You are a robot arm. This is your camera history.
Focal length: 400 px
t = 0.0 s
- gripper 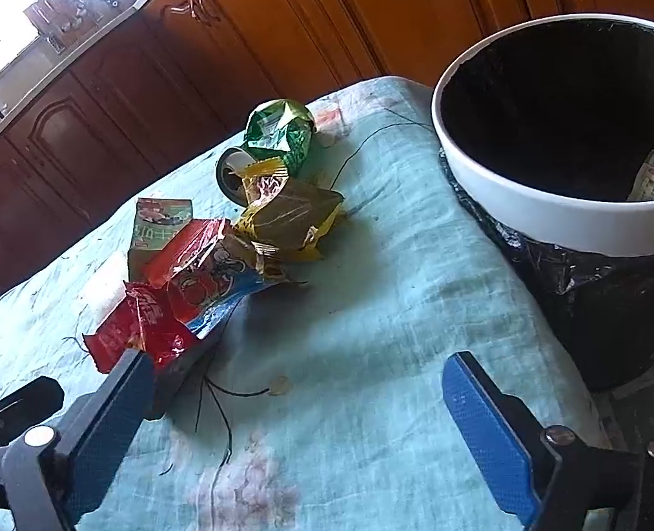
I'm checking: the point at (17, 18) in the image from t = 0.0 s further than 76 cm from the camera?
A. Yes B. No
A

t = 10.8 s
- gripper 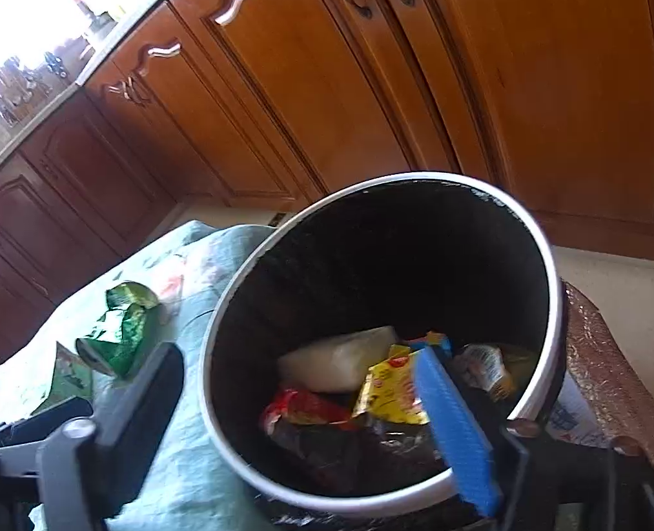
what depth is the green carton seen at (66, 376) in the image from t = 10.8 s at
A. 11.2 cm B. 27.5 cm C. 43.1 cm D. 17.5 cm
B

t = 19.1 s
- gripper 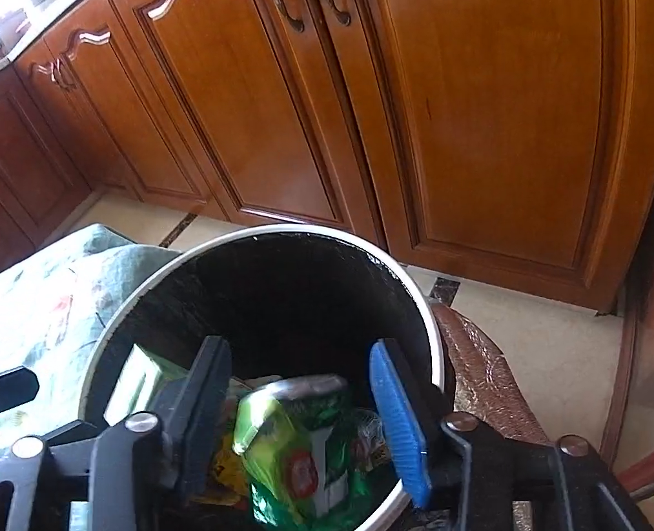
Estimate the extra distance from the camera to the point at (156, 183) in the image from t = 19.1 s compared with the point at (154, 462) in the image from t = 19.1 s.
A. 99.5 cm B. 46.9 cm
A

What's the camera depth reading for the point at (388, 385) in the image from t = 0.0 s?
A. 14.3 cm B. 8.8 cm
A

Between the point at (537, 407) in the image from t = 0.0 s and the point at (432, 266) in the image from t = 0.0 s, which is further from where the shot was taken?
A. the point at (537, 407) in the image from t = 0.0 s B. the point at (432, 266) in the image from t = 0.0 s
B

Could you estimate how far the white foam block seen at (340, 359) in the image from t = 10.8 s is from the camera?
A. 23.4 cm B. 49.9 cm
A

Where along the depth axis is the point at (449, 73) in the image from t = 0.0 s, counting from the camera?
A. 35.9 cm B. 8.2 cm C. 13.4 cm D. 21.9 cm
D

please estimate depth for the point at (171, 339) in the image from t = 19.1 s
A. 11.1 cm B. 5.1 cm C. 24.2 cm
C

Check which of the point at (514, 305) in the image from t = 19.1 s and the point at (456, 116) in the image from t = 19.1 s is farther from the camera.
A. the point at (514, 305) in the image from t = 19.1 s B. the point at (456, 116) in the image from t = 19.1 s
A

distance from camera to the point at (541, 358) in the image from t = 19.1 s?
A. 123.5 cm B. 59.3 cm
B

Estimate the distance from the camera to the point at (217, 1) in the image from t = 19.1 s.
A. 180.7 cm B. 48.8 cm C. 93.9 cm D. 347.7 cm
B

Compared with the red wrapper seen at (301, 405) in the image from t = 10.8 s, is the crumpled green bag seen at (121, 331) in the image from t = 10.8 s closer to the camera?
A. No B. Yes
A

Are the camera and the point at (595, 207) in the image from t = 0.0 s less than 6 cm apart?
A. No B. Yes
A

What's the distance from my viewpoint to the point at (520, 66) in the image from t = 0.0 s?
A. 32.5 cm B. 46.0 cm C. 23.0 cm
C

